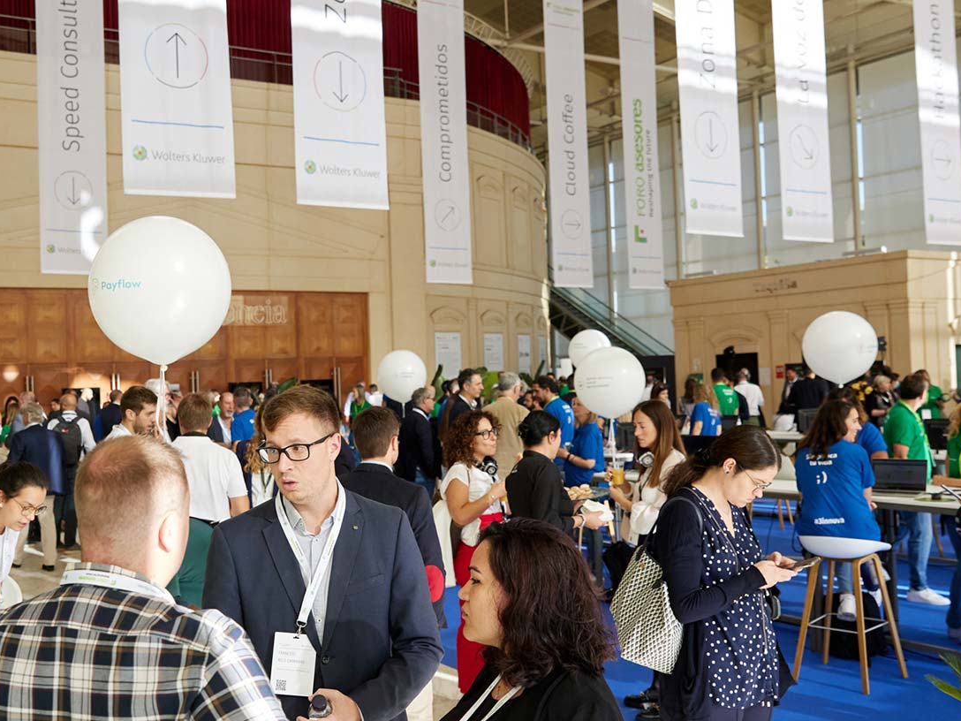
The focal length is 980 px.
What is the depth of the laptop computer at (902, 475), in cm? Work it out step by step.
Edges: (873, 474), (928, 477)
Physical size ≈ 36.7 cm
Size in pixels = √((928 − 873)² + (477 − 474)²) = 55 px
Distance = focal length × physical size ÷ size in pixels = 980 × 36.7 ÷ 55 = 653.9 cm
